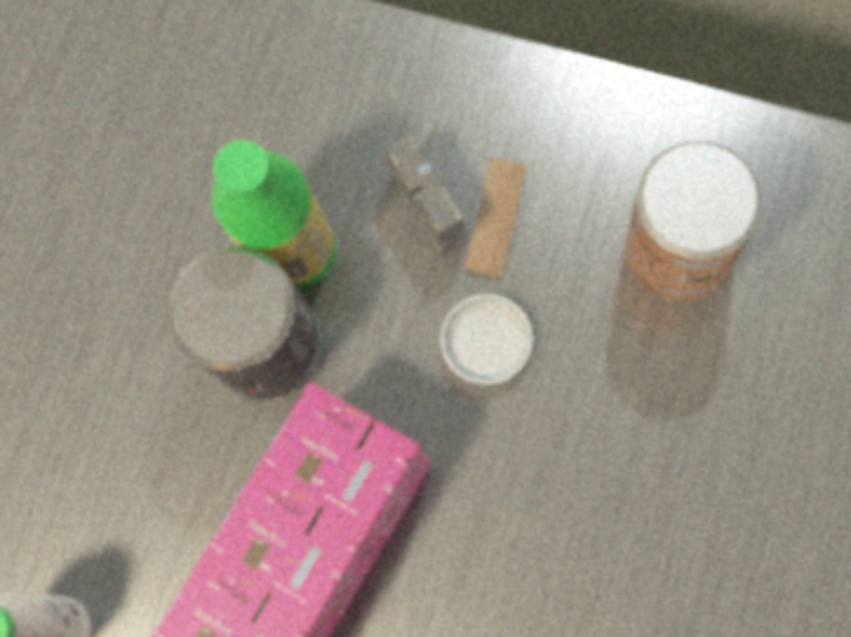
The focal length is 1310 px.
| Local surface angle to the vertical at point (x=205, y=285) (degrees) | 90 |
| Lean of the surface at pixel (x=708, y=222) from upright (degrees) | 90 |
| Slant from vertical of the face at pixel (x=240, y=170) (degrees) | 90 |
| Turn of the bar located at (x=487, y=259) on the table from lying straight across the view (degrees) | 77 |
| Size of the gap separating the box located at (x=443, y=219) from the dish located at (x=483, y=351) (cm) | 3.7 |
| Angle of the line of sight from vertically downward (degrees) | 14 |
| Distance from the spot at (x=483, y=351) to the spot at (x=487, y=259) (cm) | 6.2 |
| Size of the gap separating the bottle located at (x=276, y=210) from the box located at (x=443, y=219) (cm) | 5.4 |
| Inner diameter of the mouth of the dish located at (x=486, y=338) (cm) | 5.5 |
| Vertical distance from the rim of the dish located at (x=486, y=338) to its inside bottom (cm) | 1.0 |
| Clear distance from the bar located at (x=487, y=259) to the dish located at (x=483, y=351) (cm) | 1.7 |
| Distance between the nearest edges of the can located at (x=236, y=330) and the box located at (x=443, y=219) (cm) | 9.3 |
